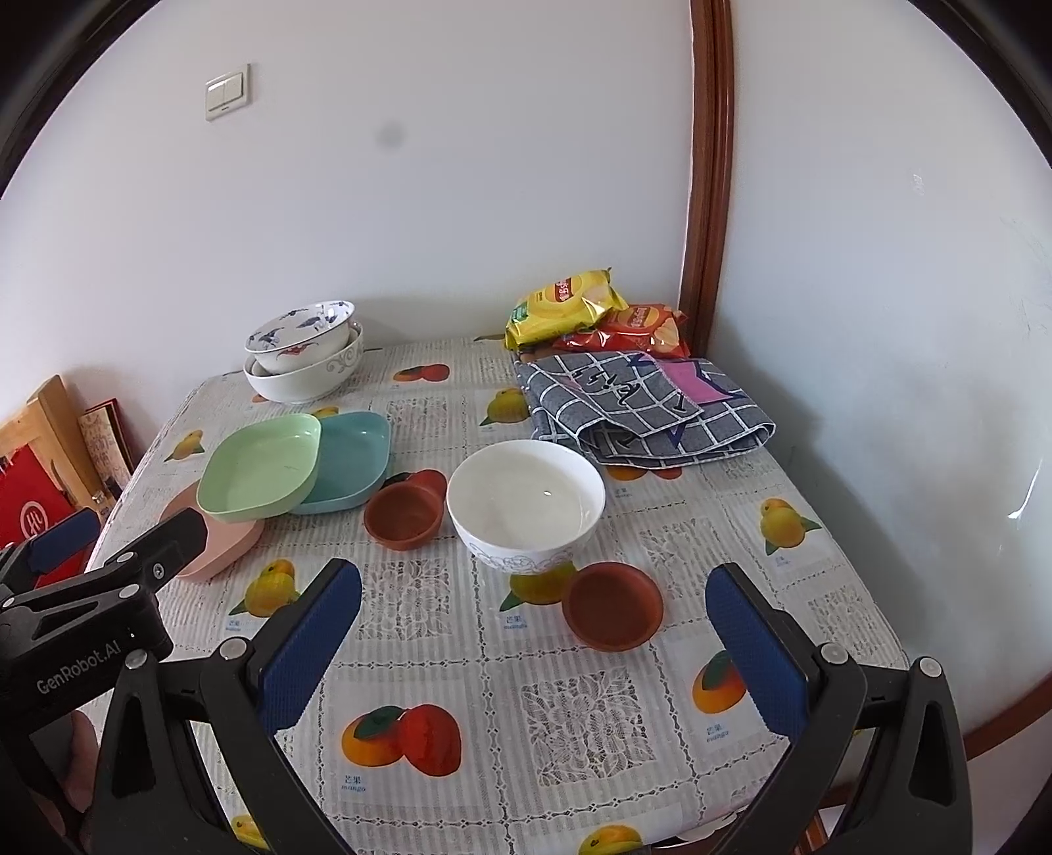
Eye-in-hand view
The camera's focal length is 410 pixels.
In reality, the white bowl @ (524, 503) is 12.1cm wide.
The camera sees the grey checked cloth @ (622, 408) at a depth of 45.3cm.
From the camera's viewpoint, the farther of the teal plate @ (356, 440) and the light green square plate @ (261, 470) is the teal plate.
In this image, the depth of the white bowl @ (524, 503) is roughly 36.1cm.
